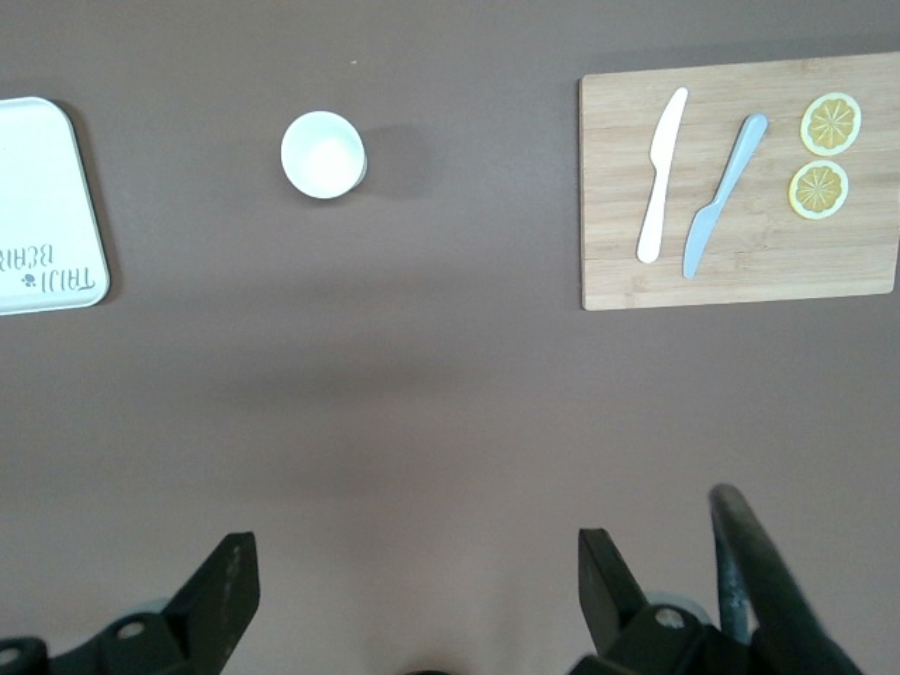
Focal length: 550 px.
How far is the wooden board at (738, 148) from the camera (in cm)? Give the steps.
True size ≈ 23.9 cm
Endpoints: (734, 65), (748, 300)
Size in the image = √((748 - 734)² + (300 - 65)²) = 235 px
Distance from the camera = focal length × true size / size in the image = 550 × 23.9 / 235 = 55.9 cm
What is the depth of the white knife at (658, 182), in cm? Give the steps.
True size ≈ 17.0 cm
Endpoints: (644, 262), (674, 93)
Size in the image = √((674 - 644)² + (262 - 93)²) = 172 px
Distance from the camera = focal length × true size / size in the image = 550 × 17.0 / 172 = 54.4 cm
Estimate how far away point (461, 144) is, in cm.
56.7
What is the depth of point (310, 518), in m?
0.67
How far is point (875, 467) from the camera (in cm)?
63.7
